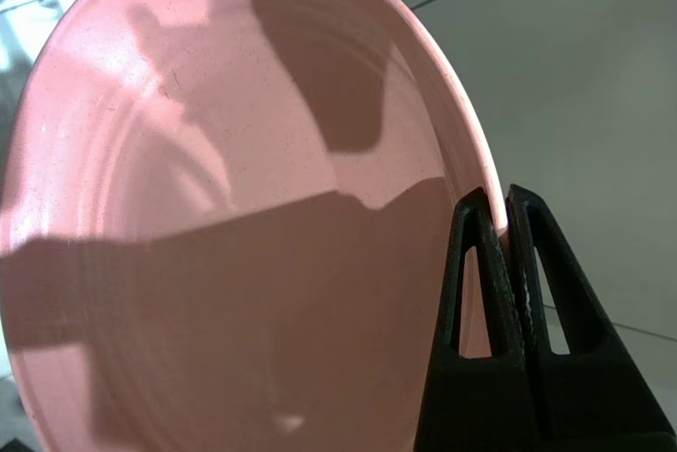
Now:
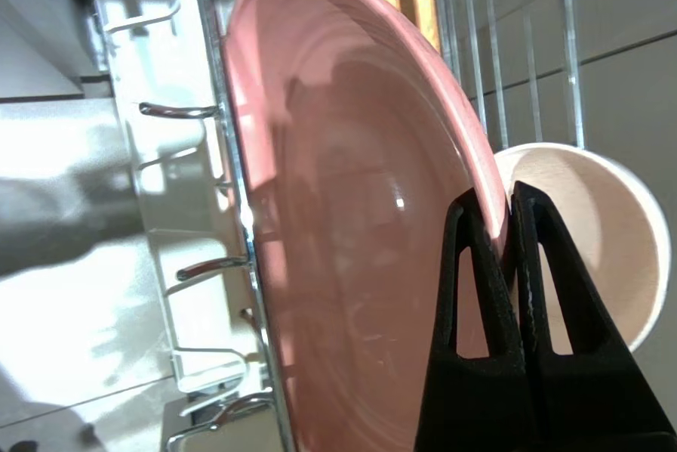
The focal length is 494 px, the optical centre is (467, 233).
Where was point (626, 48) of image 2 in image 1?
out of view
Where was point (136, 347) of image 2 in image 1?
hidden
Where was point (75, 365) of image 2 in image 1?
hidden
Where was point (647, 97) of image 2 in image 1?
[476, 26]
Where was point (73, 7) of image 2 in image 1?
out of view
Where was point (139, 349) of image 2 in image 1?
hidden
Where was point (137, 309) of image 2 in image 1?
hidden
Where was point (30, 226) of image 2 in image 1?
out of view
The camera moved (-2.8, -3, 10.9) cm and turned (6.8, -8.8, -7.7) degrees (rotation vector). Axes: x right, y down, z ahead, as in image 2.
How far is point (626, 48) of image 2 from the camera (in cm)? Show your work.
Match in image 1: out of view, so can't triangulate
Estimated depth ≈ 34.9 cm
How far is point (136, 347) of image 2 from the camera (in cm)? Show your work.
Match in image 1: hidden, so can't triangulate
Estimated depth ≈ 66.2 cm
